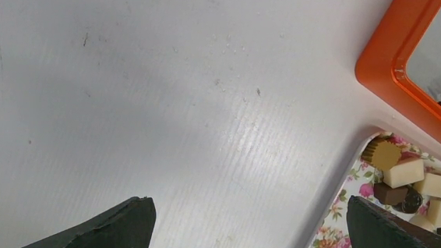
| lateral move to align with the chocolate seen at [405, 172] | 6 inches to the right |
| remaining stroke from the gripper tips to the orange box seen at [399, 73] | 5 inches |
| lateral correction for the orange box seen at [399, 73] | right |
